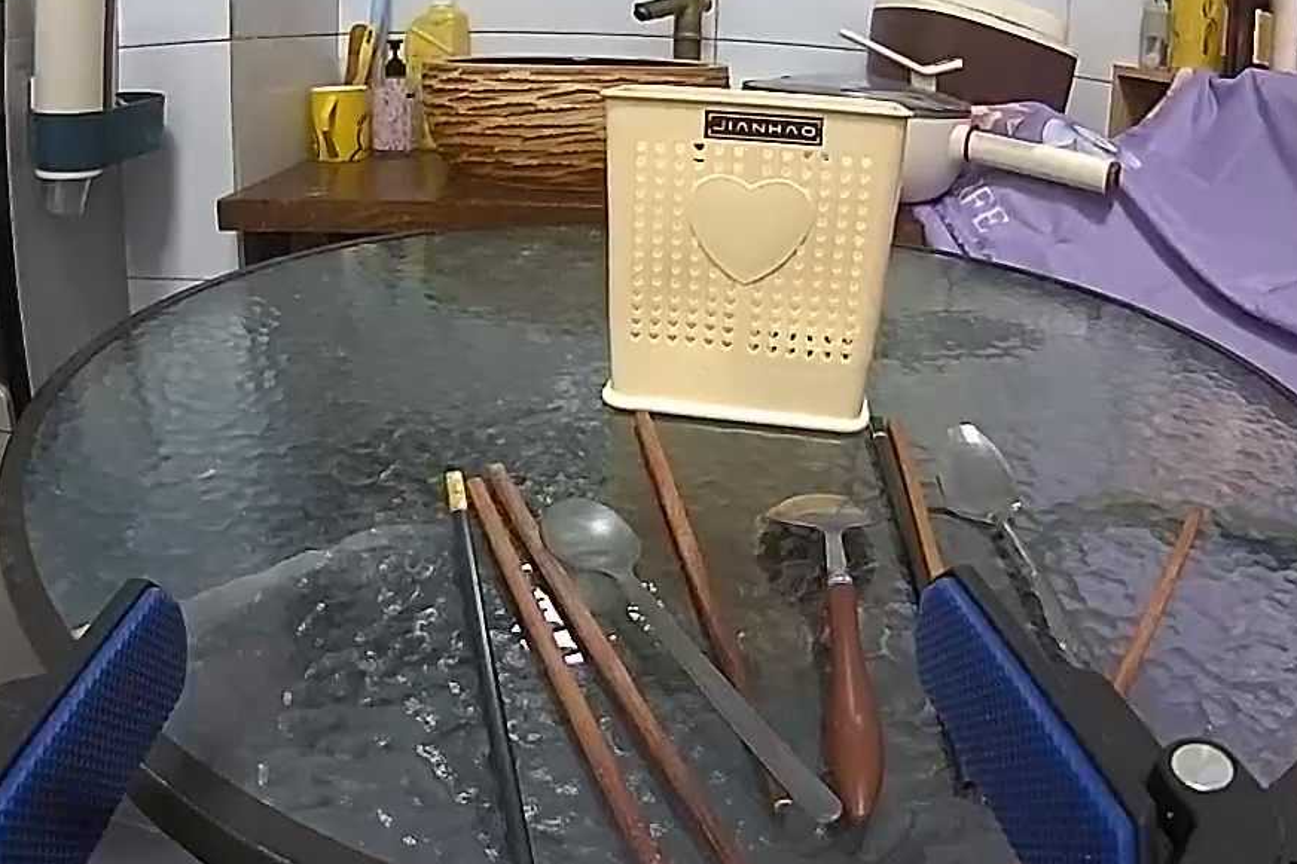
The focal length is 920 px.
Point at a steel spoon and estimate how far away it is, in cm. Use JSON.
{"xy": [583, 536], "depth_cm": 31.8}
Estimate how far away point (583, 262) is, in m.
0.750
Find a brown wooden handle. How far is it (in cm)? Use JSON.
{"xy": [848, 730], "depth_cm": 22.4}
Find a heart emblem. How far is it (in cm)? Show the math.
Position in the image: (748, 226)
Endpoints: (711, 177), (792, 258)
Apparent size = sqrt((792 - 711)**2 + (258 - 177)**2) = 115 px
Real size ~ 5.3 cm
Distance = focal length * real size / apparent size = 920 * 5.3 / 115 = 42.4 cm
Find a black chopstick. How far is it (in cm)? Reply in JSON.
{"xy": [460, 509], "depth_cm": 35.1}
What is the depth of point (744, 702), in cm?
24.7
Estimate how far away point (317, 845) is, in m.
0.190
